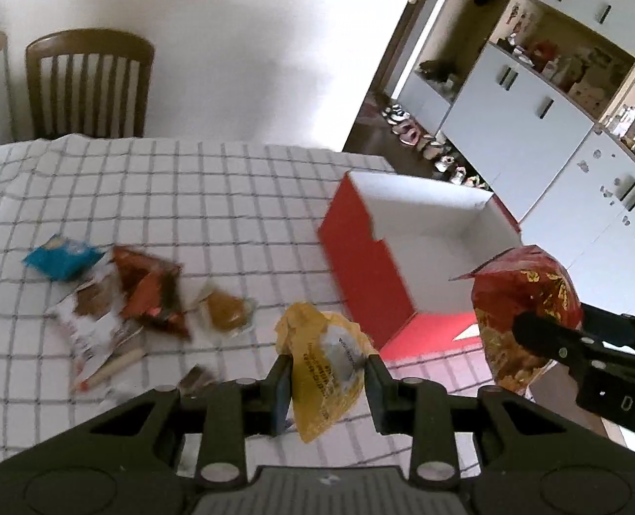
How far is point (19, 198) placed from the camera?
0.38 m

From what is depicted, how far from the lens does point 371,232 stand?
387 millimetres

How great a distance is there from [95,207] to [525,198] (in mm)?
2121

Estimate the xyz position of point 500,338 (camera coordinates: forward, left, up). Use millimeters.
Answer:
(174, -97, -42)

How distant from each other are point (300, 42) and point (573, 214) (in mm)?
1575

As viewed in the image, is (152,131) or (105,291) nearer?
(105,291)

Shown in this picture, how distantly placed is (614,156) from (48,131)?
7.857 feet

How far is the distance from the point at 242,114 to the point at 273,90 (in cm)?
13.7

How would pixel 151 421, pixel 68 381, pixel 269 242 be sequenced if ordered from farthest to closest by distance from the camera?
pixel 269 242
pixel 68 381
pixel 151 421

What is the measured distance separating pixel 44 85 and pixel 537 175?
2.31 m

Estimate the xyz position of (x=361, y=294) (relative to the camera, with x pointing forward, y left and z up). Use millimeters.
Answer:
(405, -48, -41)

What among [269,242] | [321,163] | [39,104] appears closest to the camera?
[269,242]

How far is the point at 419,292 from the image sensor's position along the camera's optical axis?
488 millimetres

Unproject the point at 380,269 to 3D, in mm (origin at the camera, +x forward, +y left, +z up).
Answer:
(370, -64, -12)

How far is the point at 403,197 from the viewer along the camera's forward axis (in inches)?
19.66

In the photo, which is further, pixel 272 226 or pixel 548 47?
pixel 548 47

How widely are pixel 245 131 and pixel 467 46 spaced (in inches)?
90.80

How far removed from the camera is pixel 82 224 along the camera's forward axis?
390mm

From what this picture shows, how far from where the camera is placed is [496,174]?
2.08m

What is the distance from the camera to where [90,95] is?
903 millimetres

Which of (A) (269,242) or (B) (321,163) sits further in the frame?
(B) (321,163)

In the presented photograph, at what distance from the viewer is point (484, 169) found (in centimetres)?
217.0

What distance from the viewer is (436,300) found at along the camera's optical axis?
1.604 feet
